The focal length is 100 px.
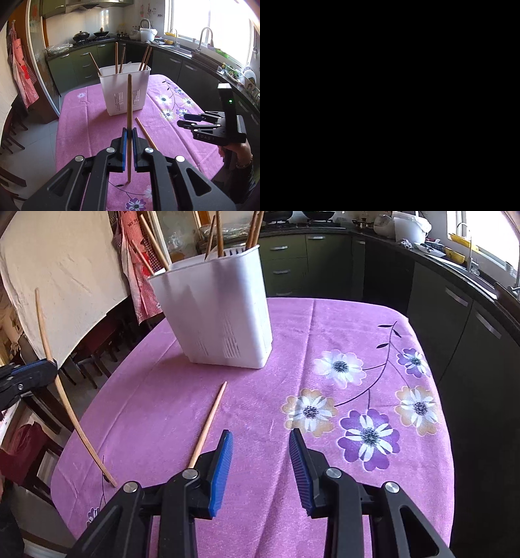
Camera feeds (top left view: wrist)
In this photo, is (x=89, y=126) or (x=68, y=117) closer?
(x=89, y=126)

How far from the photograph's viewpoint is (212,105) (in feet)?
2.19

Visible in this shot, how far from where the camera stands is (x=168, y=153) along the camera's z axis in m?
0.24

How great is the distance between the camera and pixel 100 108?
14.76 inches

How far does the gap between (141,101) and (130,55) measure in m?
1.35

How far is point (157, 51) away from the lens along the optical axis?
969mm

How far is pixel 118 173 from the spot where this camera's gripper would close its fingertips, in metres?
0.16

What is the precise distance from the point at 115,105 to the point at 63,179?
0.912ft

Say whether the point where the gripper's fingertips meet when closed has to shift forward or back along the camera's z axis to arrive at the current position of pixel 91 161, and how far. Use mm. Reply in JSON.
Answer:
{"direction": "back", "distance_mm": 61}

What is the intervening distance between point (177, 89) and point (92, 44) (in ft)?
5.07

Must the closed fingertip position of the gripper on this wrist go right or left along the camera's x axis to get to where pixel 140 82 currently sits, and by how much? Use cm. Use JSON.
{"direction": "right", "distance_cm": 3.4}

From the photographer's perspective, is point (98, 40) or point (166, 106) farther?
point (98, 40)

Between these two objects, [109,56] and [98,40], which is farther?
[109,56]

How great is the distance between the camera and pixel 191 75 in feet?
2.48

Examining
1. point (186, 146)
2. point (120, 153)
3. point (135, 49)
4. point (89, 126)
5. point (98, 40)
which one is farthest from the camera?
point (98, 40)

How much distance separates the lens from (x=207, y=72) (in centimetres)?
60.0

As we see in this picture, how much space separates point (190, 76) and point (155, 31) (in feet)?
2.88

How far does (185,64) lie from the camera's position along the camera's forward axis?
0.76 metres

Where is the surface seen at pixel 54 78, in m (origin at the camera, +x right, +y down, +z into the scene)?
(-1.262, -0.470, 1.305)

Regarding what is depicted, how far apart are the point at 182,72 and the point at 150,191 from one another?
3.181ft

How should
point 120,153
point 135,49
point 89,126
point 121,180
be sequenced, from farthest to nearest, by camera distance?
point 135,49
point 89,126
point 121,180
point 120,153

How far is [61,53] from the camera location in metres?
1.14

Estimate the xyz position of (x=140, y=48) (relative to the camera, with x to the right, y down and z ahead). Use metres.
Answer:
(0.151, -0.782, 1.184)

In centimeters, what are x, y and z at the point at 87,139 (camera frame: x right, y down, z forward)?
(-12.7, 10.2, 27.8)

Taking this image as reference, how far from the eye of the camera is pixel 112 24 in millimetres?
1670

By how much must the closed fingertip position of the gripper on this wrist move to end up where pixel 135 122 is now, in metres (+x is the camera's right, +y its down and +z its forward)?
(0.022, 0.018, 0.198)

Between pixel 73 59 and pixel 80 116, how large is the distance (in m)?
1.46
